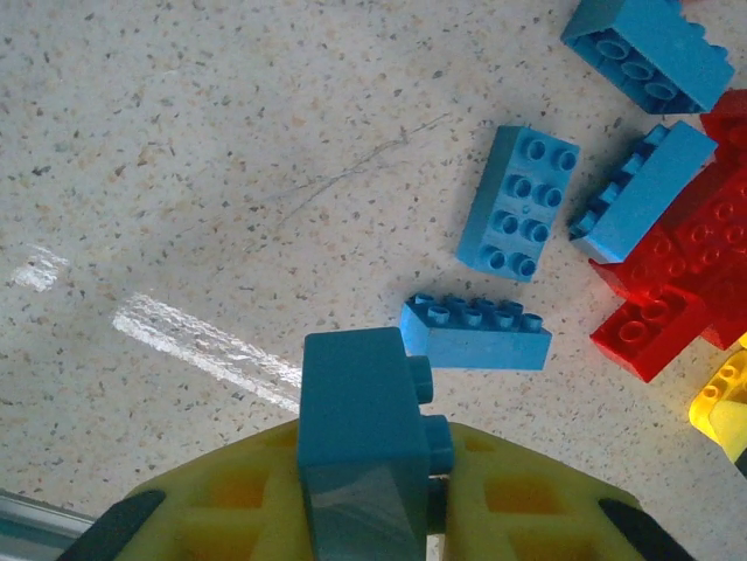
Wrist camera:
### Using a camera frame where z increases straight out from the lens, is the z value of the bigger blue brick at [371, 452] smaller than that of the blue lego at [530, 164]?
Yes.

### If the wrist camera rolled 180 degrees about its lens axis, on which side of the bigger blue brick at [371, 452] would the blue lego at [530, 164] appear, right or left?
Left.

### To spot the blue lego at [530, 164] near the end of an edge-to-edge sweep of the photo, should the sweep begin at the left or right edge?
Left.

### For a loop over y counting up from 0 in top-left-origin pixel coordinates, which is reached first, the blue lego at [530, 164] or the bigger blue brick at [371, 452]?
The blue lego.

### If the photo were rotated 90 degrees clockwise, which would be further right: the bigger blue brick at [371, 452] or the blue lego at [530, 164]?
The blue lego.

